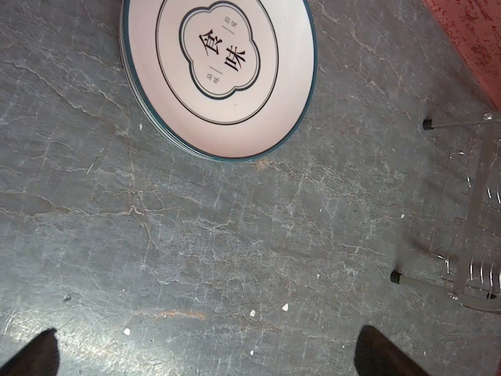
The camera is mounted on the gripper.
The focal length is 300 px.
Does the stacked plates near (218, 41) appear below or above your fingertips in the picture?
Above
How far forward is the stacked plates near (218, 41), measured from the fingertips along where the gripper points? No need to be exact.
0.26 m
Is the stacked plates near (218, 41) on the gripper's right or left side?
Right
